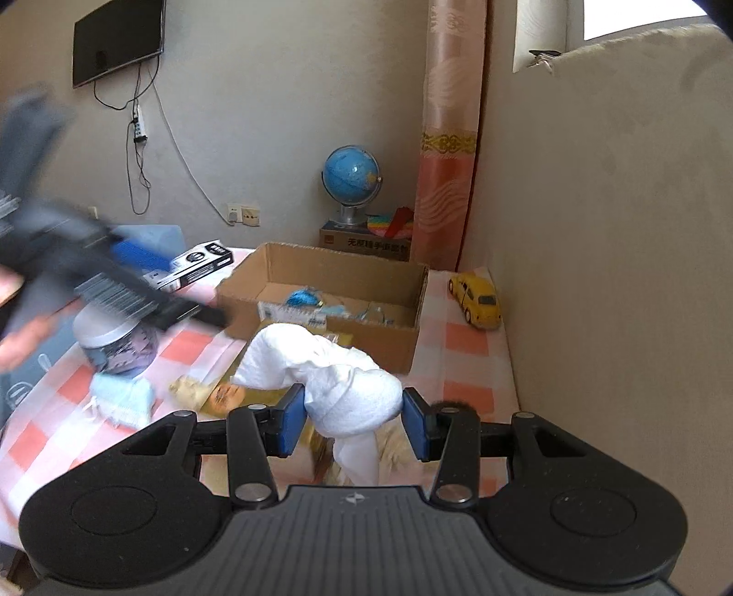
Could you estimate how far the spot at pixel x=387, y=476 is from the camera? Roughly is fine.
10 inches
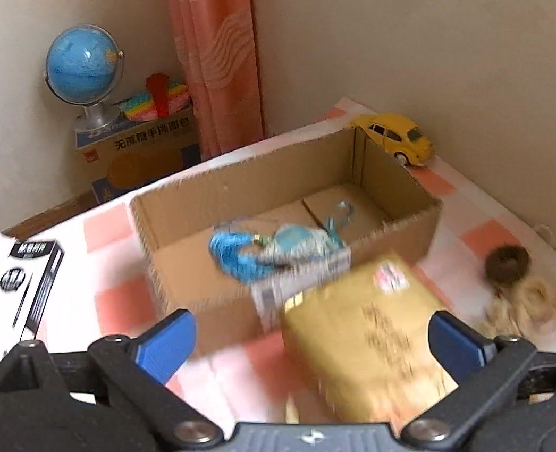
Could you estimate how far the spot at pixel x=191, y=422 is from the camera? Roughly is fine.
3 inches
